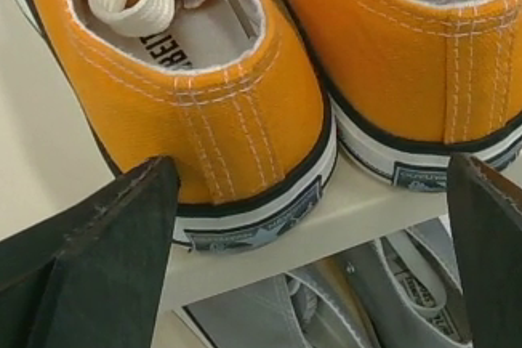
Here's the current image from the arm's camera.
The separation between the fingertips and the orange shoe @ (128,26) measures 0.062 metres.
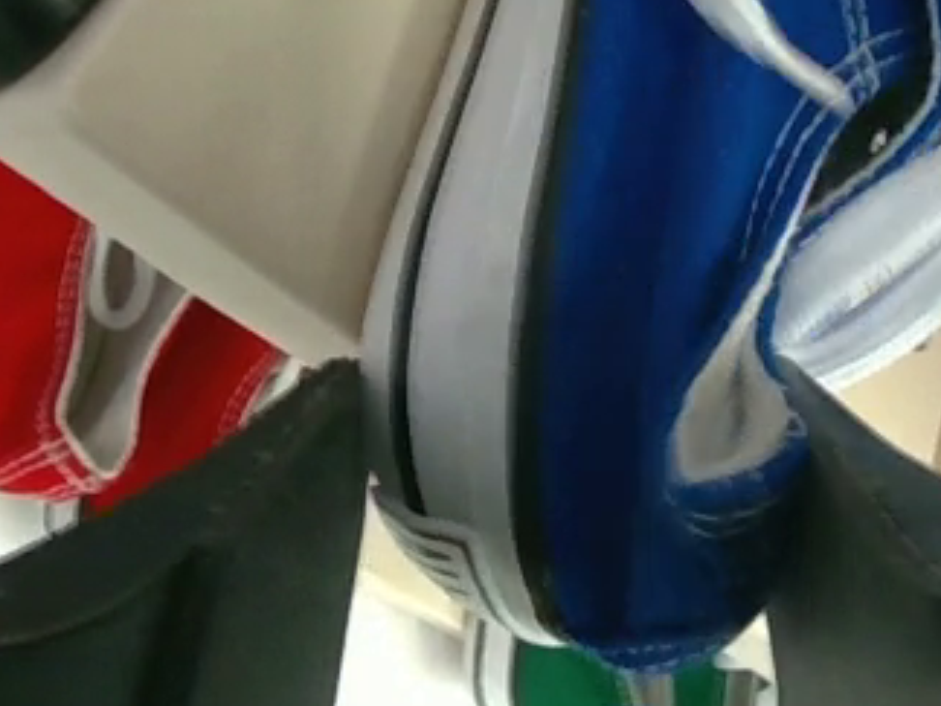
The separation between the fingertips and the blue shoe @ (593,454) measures 0.024 metres.
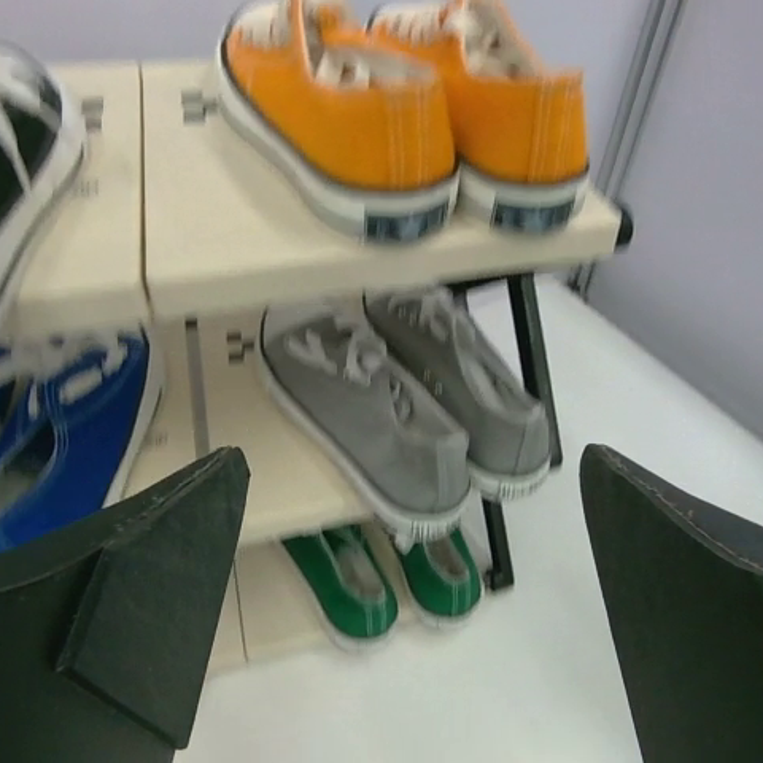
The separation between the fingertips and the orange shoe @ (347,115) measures 0.164 metres.
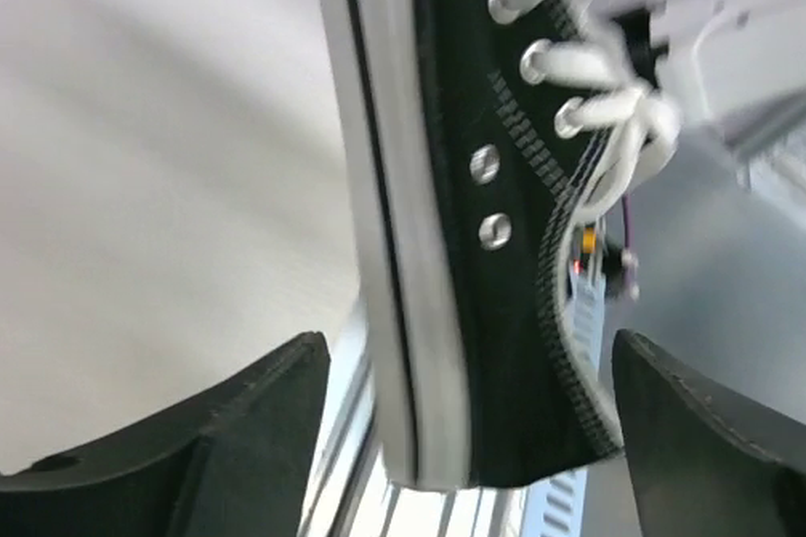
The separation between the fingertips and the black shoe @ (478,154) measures 0.048 metres.
